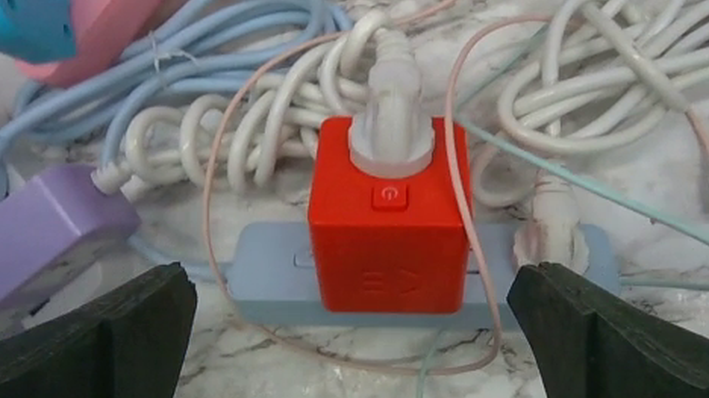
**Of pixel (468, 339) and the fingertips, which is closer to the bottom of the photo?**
Pixel (468, 339)

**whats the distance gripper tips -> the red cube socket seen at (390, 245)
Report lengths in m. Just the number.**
0.065

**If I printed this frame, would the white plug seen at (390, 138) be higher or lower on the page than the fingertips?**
Higher

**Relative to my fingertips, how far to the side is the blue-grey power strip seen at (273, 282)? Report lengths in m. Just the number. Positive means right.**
-0.042

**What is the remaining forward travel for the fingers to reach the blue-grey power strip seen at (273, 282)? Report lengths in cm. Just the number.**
6.3

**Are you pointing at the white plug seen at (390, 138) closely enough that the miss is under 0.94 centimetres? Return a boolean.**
False

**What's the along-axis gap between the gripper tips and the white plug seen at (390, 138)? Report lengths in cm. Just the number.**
7.2

